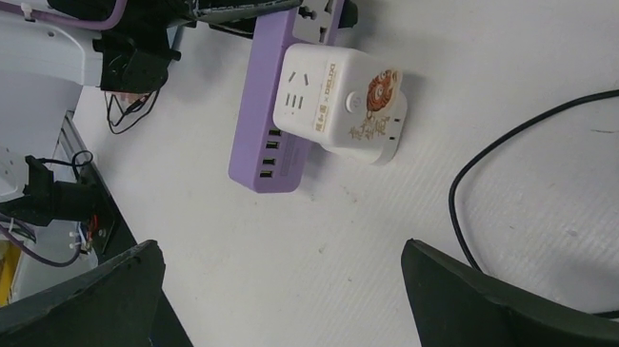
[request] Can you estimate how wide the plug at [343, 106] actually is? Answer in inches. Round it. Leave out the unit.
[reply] 2
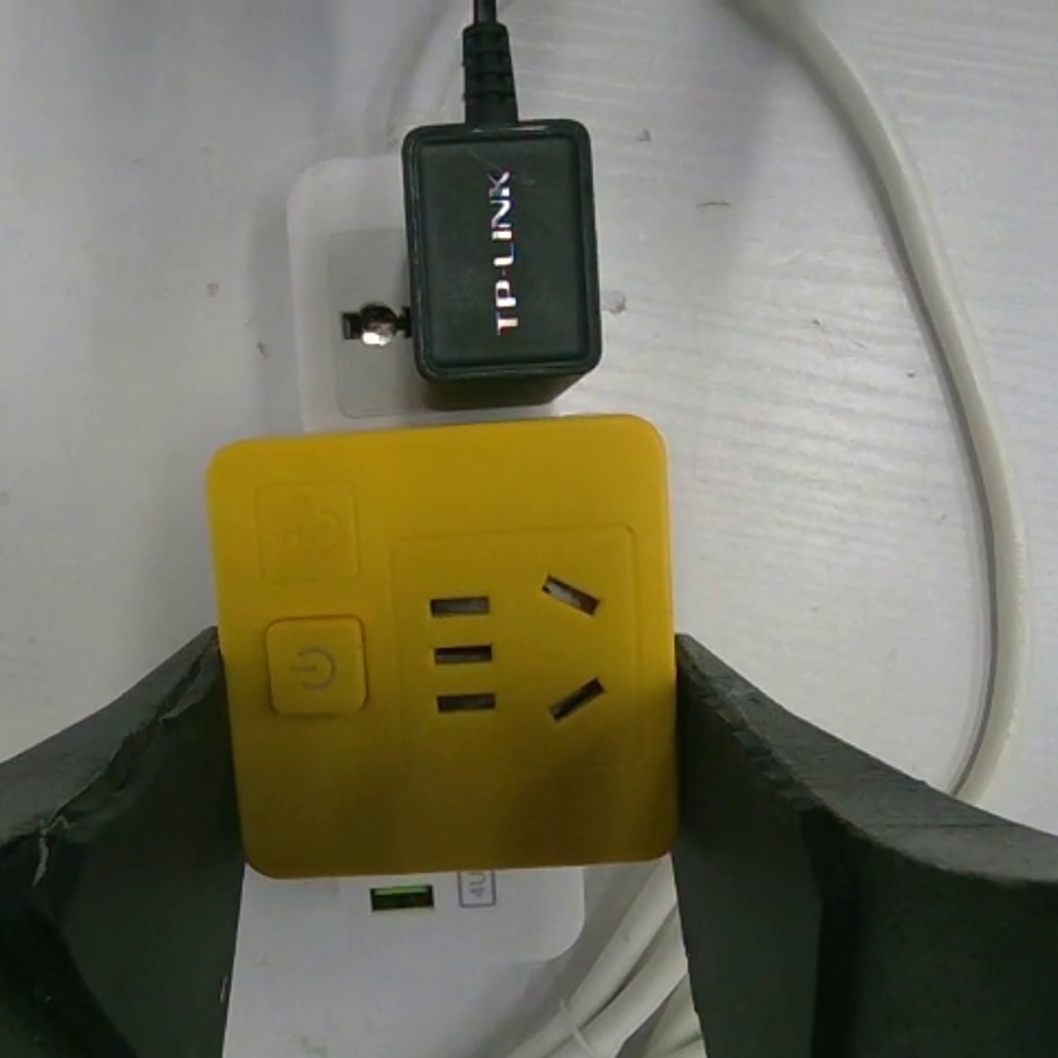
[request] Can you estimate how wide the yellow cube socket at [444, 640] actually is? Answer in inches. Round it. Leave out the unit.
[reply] 2
